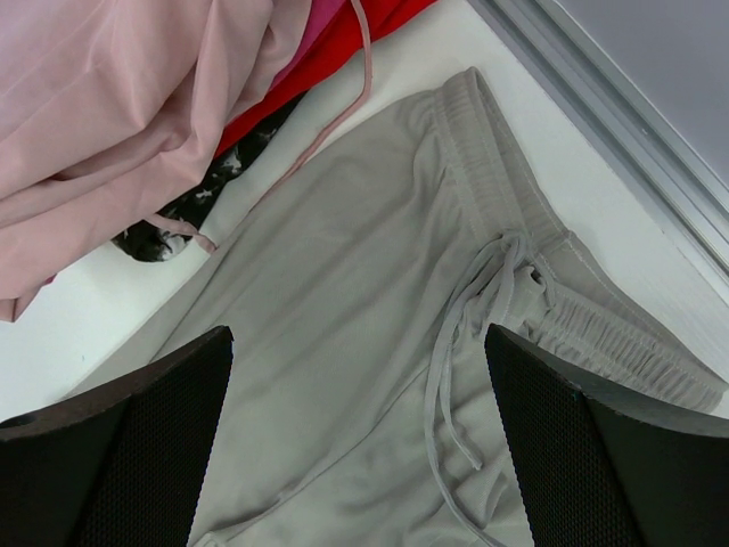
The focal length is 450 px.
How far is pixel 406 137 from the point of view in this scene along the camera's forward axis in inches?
13.21

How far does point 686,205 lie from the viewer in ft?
1.006

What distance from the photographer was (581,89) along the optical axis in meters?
0.332

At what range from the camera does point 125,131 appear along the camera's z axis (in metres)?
0.227

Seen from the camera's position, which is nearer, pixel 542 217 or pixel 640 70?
pixel 542 217

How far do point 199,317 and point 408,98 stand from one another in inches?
9.32

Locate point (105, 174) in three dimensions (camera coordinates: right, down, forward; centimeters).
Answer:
(-13.6, -5.3, 23.3)

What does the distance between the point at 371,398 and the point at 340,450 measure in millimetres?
44

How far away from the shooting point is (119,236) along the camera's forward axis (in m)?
0.348

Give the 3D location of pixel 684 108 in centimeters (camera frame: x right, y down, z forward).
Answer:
(23.4, -12.1, 32.1)

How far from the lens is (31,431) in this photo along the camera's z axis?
0.223ft

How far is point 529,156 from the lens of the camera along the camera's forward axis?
1.038 feet

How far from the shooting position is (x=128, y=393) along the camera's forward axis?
0.090 metres

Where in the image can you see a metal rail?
(615, 127)

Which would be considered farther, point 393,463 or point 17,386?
point 17,386

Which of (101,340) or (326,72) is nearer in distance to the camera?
(326,72)

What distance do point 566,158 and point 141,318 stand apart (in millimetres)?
353

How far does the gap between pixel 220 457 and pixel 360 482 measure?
11.1cm
